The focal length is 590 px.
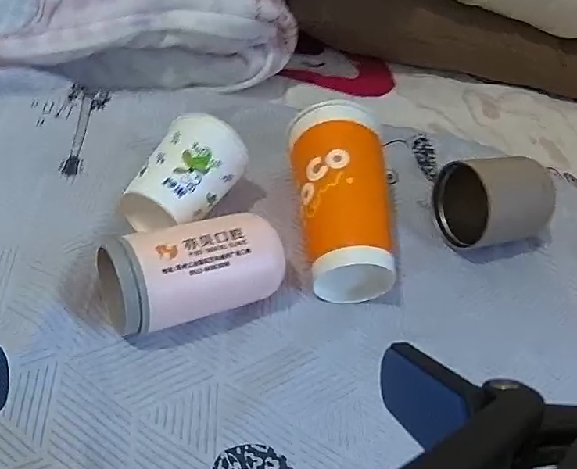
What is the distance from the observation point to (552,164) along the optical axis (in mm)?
701

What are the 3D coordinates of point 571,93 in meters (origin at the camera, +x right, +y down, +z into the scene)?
(0.443, -0.207, 0.802)

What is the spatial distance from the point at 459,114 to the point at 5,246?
0.551m

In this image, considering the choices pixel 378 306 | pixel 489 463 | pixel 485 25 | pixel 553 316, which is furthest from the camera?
pixel 485 25

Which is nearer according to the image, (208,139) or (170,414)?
(170,414)

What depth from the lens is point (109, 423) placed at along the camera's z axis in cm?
32.0

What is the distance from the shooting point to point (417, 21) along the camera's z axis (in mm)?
673

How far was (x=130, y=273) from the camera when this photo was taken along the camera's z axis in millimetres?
330

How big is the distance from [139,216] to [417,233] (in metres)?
0.243

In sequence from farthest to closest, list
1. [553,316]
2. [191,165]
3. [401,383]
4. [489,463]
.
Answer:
1. [553,316]
2. [191,165]
3. [401,383]
4. [489,463]

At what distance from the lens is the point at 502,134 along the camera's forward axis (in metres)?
0.704

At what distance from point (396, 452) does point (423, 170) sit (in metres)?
0.292

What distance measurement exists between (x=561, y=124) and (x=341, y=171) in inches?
20.04

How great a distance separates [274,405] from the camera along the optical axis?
14.26 inches

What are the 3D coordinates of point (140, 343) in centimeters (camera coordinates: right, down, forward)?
(-9.4, 7.1, 36.2)

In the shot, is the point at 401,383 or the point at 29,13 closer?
the point at 401,383

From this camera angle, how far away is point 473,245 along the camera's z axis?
0.482 m

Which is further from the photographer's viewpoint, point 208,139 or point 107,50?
point 107,50

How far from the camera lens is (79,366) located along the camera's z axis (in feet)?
1.098

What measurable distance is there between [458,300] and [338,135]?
0.558ft

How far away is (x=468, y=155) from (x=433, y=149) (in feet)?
0.158

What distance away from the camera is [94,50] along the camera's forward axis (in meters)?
0.489

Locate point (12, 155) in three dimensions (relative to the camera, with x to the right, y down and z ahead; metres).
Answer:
(-0.219, -0.063, 0.425)
